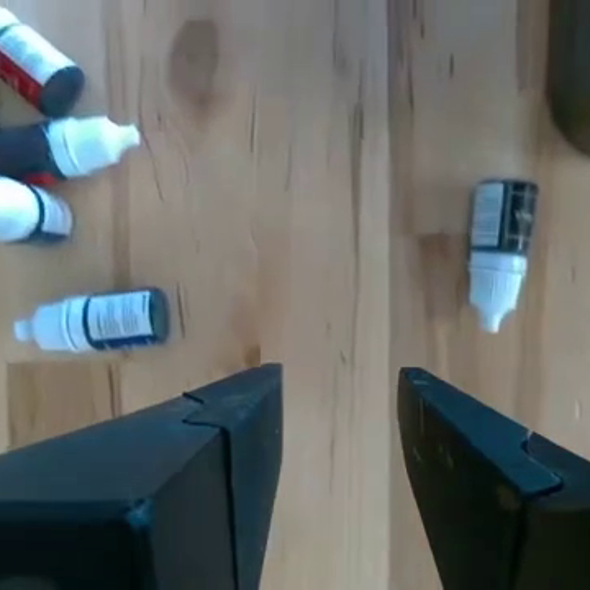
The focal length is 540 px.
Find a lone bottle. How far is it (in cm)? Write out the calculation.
Location: (499, 251)
Endpoints: (493, 332), (506, 178)
Apparent size = √((506 - 493)² + (332 - 178)²) = 155 px
Physical size ≈ 4.9 cm
Distance from the camera = focal length · physical size / apparent size = 540 · 4.9 / 155 = 17.1 cm
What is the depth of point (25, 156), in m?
0.164
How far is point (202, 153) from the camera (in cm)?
18.0
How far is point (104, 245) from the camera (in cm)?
18.1
